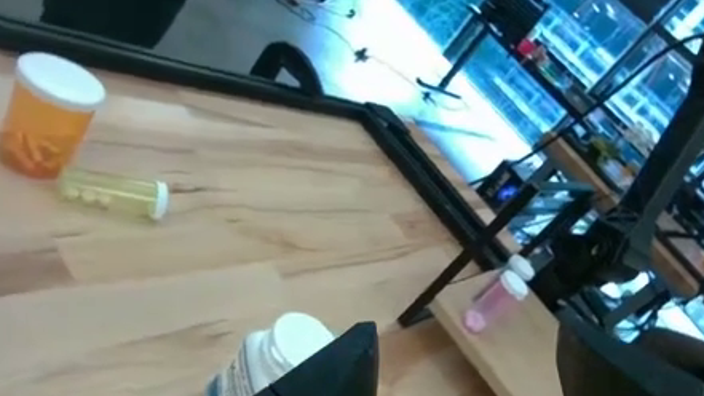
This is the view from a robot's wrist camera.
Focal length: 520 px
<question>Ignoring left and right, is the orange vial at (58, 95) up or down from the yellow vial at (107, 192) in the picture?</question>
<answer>up</answer>
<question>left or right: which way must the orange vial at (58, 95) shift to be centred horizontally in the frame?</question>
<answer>right</answer>
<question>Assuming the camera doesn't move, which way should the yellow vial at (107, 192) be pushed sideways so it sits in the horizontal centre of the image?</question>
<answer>right</answer>
